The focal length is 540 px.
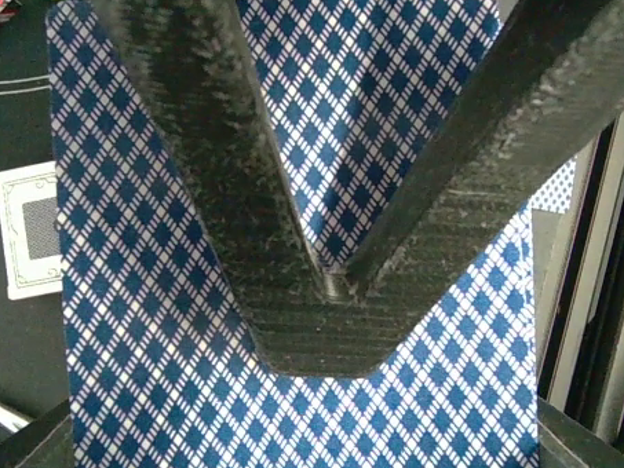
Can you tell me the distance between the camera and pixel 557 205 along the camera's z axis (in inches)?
10.32

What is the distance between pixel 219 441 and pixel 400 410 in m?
0.024

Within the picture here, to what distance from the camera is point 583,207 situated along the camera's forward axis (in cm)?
27.8

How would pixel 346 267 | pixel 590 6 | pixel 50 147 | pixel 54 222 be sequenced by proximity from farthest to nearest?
pixel 50 147
pixel 54 222
pixel 346 267
pixel 590 6

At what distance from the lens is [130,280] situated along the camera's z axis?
2.71 inches

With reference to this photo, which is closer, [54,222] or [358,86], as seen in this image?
[358,86]

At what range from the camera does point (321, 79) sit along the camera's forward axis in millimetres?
73

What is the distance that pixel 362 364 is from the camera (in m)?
0.069

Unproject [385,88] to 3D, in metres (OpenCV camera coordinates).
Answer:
(0.010, -0.020, 0.073)

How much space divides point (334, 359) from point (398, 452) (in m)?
0.016

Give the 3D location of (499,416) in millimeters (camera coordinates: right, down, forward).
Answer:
(25, 24, 72)

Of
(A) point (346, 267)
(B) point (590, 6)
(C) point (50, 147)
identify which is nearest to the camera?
(B) point (590, 6)

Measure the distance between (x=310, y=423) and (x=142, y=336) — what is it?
0.025 m

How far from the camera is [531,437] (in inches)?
2.83

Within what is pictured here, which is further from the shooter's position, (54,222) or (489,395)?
(54,222)

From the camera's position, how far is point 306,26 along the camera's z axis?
0.239ft

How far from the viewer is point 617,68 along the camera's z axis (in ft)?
0.150

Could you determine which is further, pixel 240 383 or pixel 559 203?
pixel 559 203

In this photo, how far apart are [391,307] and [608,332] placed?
9.69 inches

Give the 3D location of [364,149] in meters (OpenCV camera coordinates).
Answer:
(0.007, -0.011, 0.073)

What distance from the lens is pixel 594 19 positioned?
0.141 feet

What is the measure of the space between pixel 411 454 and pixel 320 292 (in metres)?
0.027

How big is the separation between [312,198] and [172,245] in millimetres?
19
